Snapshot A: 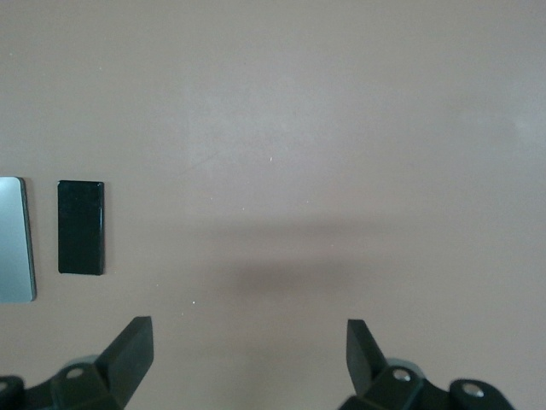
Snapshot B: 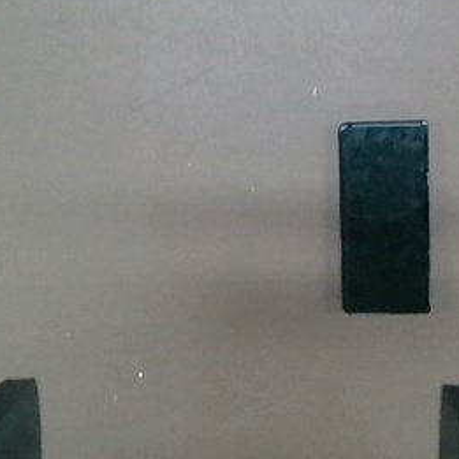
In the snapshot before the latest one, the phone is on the left.
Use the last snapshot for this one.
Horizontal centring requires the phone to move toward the left.
